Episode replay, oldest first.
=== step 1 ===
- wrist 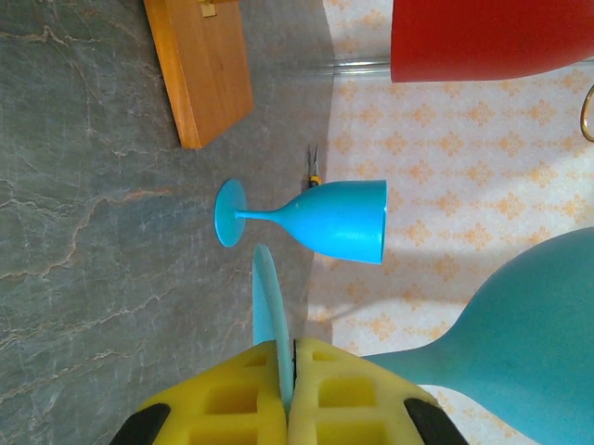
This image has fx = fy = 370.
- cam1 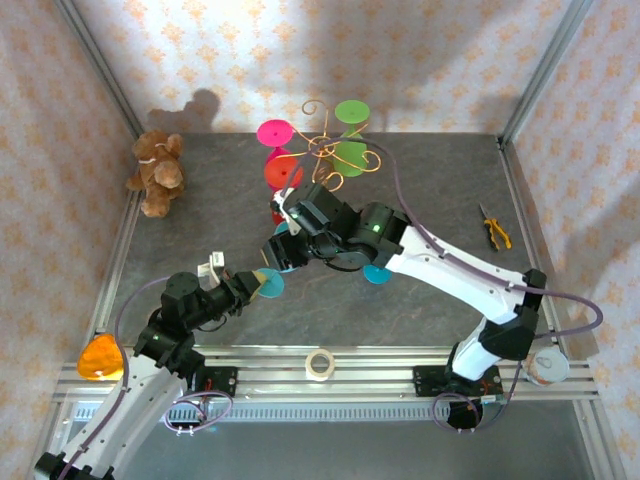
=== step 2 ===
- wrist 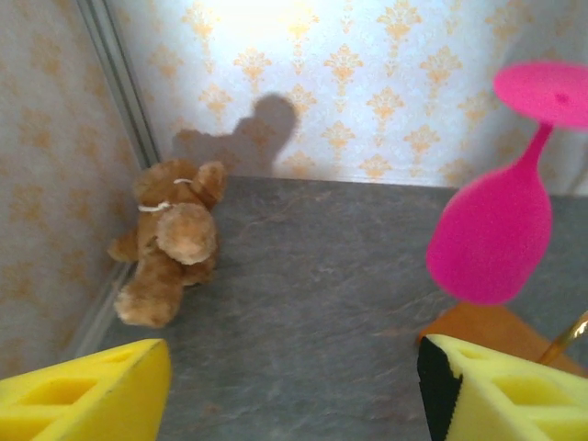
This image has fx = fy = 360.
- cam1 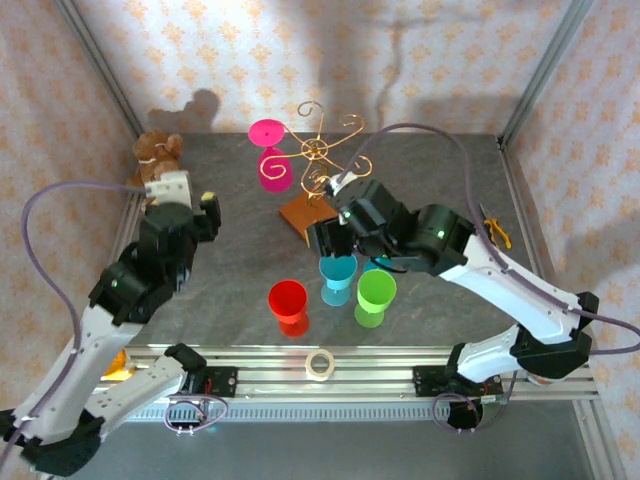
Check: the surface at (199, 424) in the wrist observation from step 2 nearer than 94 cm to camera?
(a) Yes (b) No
(a)
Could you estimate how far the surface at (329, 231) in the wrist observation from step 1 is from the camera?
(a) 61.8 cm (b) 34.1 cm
(b)
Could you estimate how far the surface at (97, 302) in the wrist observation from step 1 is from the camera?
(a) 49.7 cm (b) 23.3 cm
(b)
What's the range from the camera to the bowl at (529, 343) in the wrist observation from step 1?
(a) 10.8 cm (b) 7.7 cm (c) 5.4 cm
(a)
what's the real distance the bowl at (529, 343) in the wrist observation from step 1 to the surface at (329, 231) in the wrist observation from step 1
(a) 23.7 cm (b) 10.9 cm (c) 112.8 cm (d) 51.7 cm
(a)
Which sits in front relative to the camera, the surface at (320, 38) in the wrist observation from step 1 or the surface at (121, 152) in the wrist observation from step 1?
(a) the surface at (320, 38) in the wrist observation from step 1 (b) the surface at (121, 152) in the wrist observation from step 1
(b)
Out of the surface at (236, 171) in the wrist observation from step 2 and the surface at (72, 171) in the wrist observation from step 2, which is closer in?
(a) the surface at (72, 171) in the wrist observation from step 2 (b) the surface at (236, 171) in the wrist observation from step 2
(a)
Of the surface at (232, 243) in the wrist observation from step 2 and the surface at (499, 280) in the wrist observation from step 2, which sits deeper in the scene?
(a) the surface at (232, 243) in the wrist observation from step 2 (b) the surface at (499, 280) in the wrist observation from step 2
(a)
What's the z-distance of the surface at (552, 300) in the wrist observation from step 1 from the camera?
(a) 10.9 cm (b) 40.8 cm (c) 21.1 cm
(a)
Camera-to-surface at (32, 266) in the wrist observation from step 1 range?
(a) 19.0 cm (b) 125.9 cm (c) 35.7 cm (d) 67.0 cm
(a)
